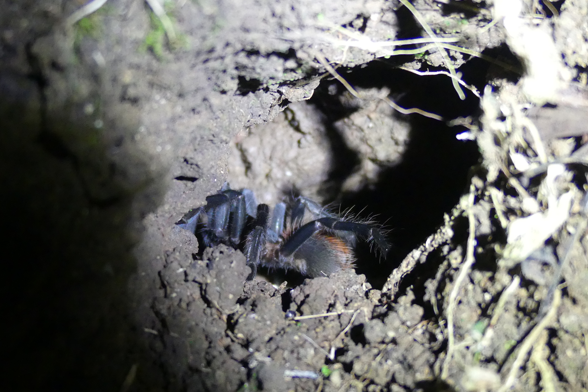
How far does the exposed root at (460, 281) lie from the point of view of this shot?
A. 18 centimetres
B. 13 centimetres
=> A.
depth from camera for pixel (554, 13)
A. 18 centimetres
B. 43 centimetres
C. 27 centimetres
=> A.
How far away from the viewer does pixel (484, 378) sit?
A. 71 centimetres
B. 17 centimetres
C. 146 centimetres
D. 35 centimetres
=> B.
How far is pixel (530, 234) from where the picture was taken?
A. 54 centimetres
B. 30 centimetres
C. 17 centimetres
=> C.
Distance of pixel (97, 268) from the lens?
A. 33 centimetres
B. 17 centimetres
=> B.
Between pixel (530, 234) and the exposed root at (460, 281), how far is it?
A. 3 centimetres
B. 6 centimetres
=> A.
